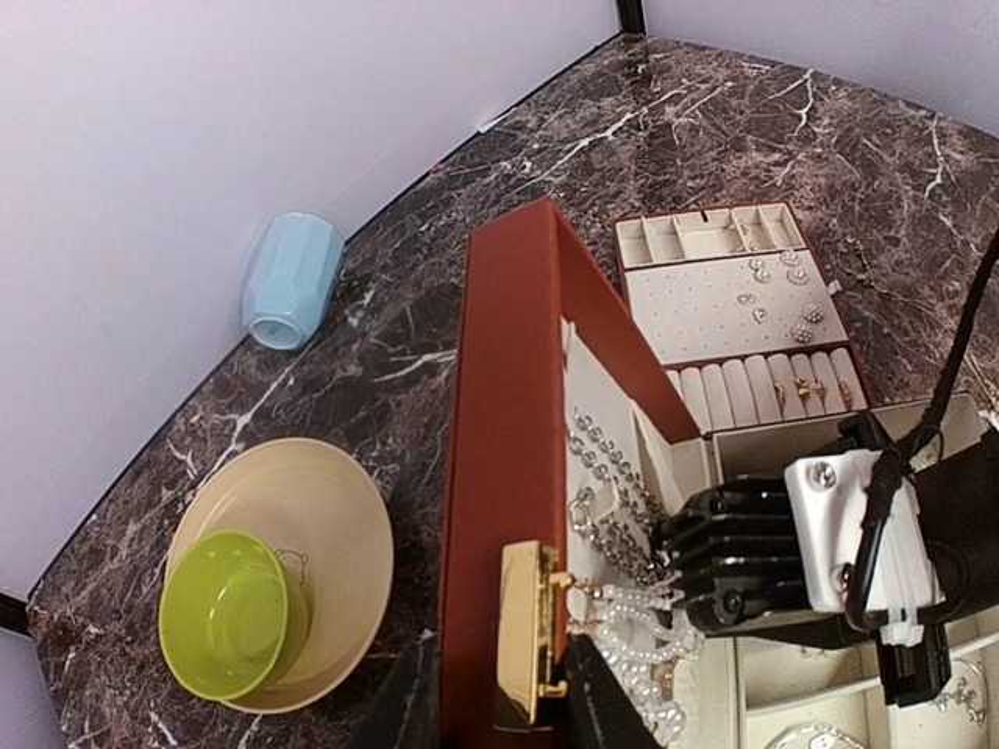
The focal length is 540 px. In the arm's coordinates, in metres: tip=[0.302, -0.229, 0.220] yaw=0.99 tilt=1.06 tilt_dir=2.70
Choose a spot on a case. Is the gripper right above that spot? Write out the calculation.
Case: pixel (539, 295)
Spot straight below the gripper: (499, 660)
Error right in the picture ≈ 0.014 m
Error up in the picture ≈ 0.080 m
Picture right, in the arm's axes = (cos(yaw), sin(yaw)) = (cos(0.99), sin(0.99)) = (0.549, 0.836)
Picture up, in the arm's axes = (-sin(yaw), cos(yaw)) = (-0.836, 0.549)
Move = error right × picture right + error up × picture up = 0.014 × (0.549, 0.836) + 0.080 × (-0.836, 0.549) = (-0.059, 0.056) m
Goal = tip + move = (0.302, -0.229) + (-0.059, 0.056) = (0.243, -0.173) m
Length of the move = √((-0.059)² + 0.056²) = 0.081 m
Lined up (within 0.02 m)? 0.081 ≥ 0.02, so no
